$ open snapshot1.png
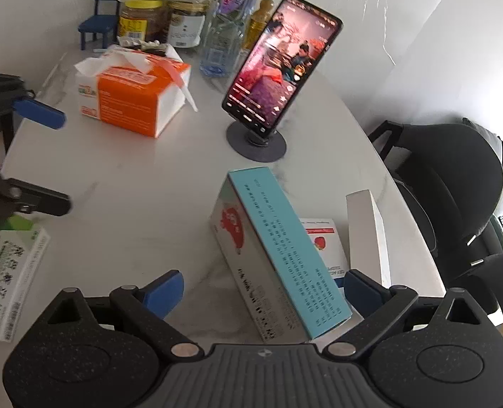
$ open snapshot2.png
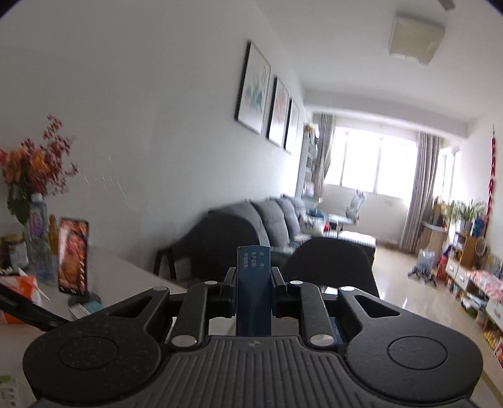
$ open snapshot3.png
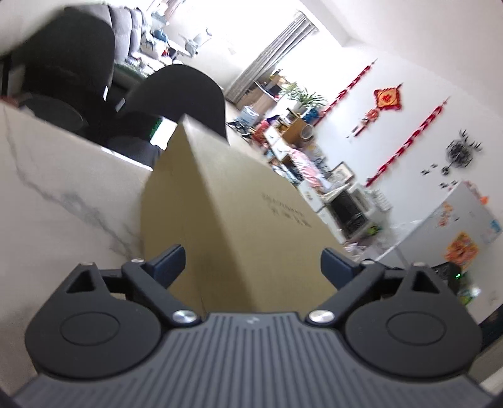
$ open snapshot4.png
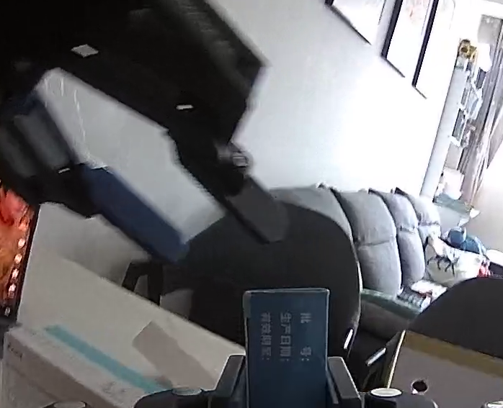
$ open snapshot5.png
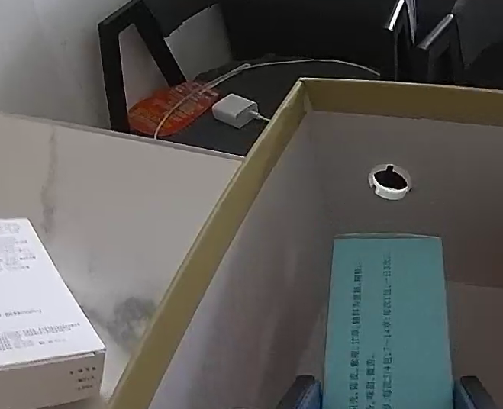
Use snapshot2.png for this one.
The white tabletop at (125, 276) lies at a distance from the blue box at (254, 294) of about 62.8cm.
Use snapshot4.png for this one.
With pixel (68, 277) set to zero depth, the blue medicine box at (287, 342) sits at -60.9cm.
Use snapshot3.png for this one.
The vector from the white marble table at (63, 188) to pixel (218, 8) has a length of 451.7cm.
